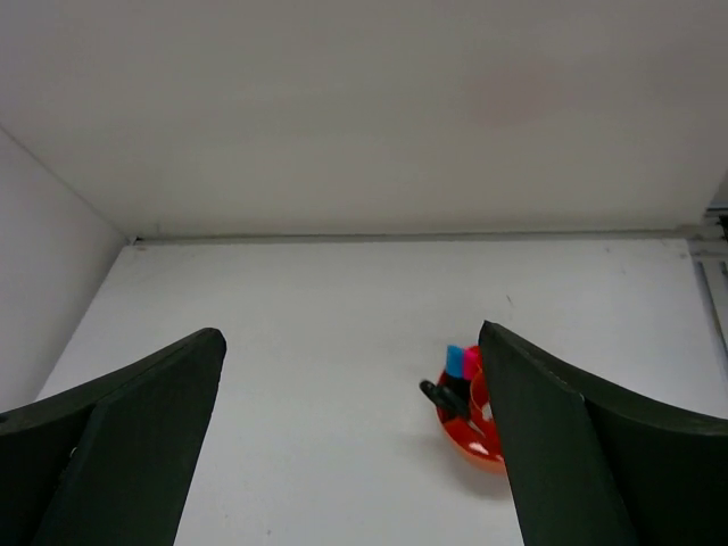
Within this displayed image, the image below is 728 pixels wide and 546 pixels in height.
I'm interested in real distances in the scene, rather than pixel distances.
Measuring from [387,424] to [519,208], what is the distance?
1.322ft

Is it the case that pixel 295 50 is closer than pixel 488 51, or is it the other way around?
pixel 488 51

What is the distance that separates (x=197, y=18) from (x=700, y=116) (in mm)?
641

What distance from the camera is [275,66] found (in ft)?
1.959

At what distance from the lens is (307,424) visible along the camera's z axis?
2.200 feet

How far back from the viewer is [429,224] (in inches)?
31.94

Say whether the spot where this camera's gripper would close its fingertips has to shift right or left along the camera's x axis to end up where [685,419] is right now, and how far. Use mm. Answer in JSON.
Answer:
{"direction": "right", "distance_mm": 56}

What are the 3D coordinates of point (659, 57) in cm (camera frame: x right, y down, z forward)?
(33.3, -24.8, 50.4)

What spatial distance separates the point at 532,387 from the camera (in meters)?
0.102

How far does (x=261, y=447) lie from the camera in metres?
0.667

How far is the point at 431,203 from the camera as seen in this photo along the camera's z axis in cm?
76.2

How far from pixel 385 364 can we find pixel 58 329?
68.6 centimetres

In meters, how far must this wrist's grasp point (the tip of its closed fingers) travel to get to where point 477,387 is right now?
0.419

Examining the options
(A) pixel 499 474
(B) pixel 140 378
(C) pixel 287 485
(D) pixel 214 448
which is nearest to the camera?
(B) pixel 140 378

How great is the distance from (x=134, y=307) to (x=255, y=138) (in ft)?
1.448

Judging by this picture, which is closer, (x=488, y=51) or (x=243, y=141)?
(x=488, y=51)

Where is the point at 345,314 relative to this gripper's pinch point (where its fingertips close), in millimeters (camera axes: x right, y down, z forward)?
(-30, 46, 617)

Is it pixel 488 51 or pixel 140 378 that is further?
pixel 488 51

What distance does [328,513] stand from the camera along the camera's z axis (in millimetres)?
593

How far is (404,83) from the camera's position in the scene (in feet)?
1.920

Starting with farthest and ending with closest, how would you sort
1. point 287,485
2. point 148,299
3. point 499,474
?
point 148,299 → point 287,485 → point 499,474

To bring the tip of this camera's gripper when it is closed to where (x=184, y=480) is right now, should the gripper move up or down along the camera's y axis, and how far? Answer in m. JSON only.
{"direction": "down", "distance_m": 0.035}

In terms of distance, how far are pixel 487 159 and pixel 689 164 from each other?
27.2 centimetres

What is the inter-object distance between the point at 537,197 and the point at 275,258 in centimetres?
48.7

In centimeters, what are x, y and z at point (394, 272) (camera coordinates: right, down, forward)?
(4.9, -0.6, 79.0)

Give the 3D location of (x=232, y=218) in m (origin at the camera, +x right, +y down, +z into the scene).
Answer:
(-0.267, -0.114, 0.900)

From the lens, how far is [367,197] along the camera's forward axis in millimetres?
778
